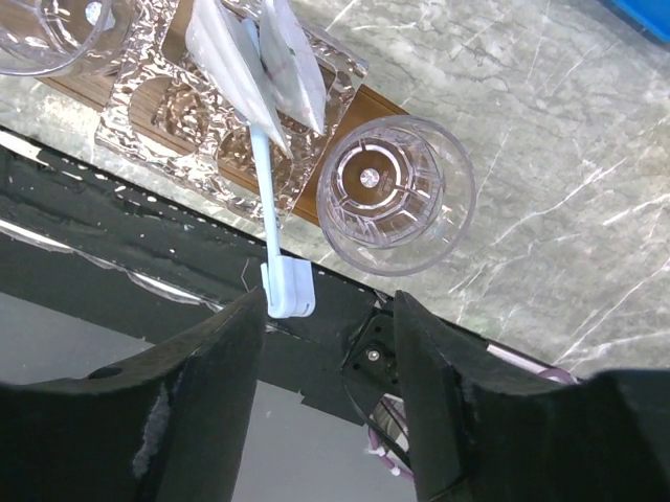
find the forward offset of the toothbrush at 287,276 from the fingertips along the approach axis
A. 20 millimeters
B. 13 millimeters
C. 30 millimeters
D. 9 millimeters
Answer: C
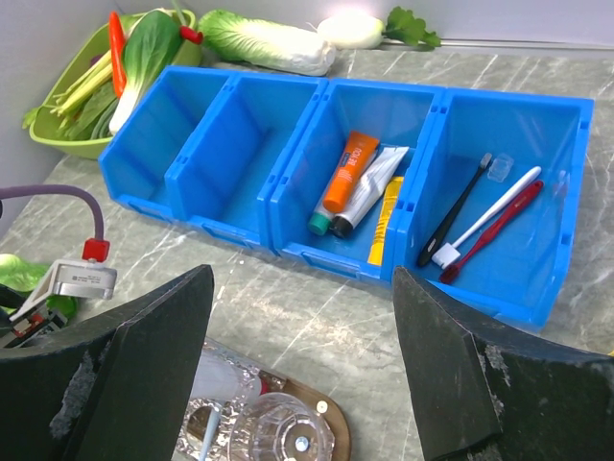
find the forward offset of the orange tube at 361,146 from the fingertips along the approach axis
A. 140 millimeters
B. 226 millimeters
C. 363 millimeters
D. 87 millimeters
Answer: C
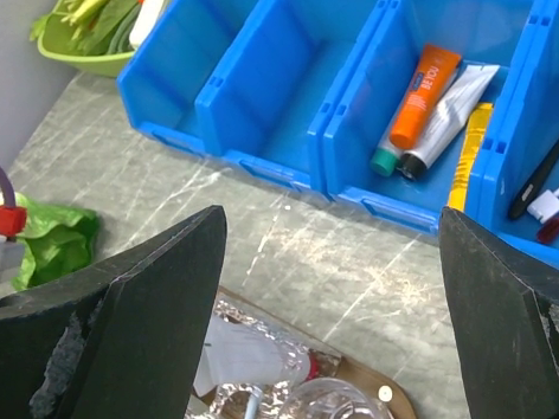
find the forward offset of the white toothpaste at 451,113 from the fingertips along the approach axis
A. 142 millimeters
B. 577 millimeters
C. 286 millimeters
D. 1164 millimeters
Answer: C
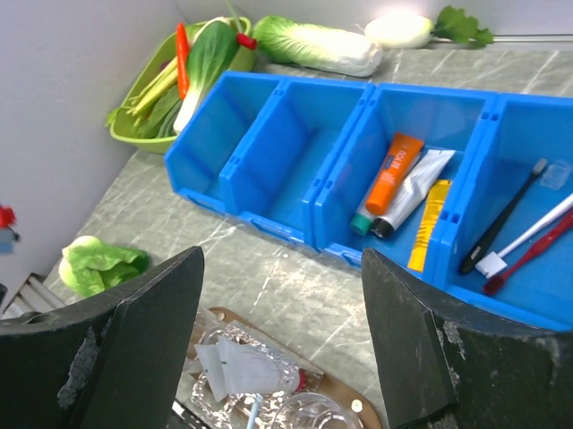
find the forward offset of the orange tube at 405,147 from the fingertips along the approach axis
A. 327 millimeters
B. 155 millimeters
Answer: A
